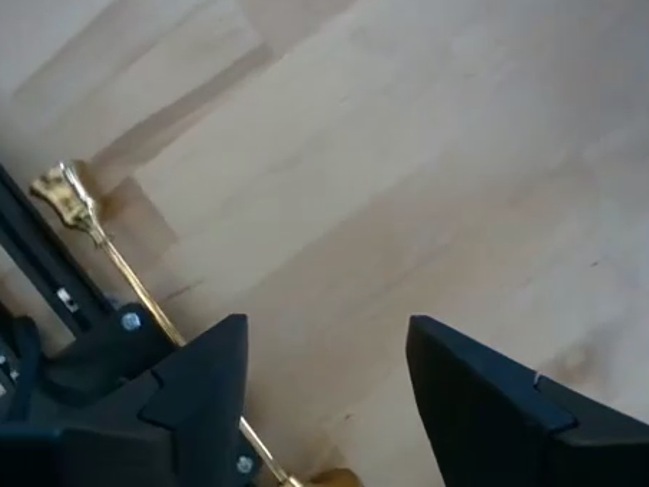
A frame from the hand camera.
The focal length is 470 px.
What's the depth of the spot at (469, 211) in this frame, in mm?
About 274 millimeters.
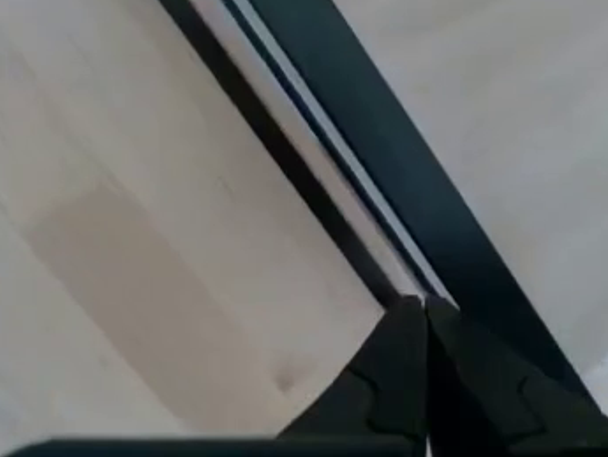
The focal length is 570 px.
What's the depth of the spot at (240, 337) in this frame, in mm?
About 271 millimeters.
